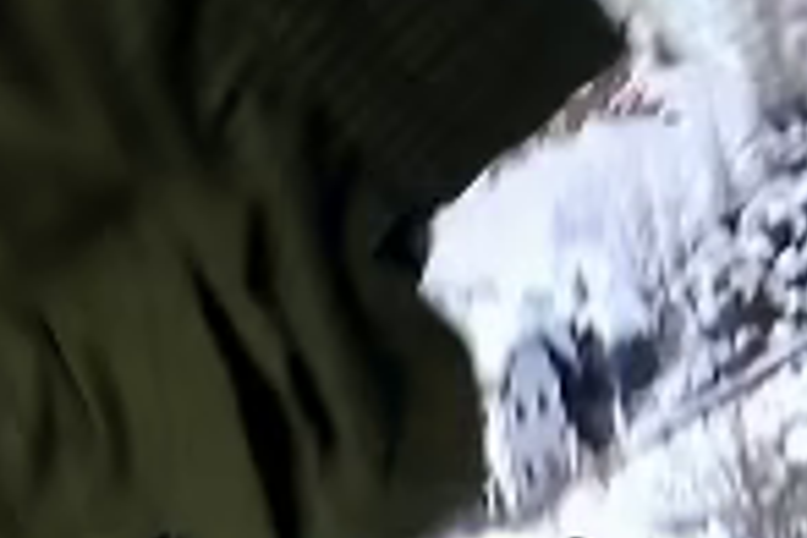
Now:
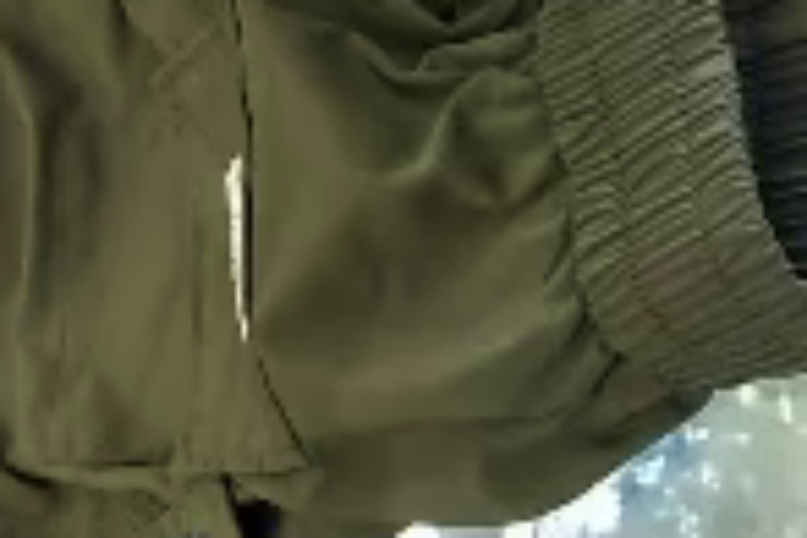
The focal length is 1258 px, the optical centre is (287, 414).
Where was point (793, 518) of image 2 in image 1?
out of view
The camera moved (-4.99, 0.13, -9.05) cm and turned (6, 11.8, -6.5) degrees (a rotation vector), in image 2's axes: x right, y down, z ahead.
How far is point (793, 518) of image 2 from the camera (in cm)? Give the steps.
Match in image 1: out of view, so can't triangulate
Estimated depth ~ 30.0 cm
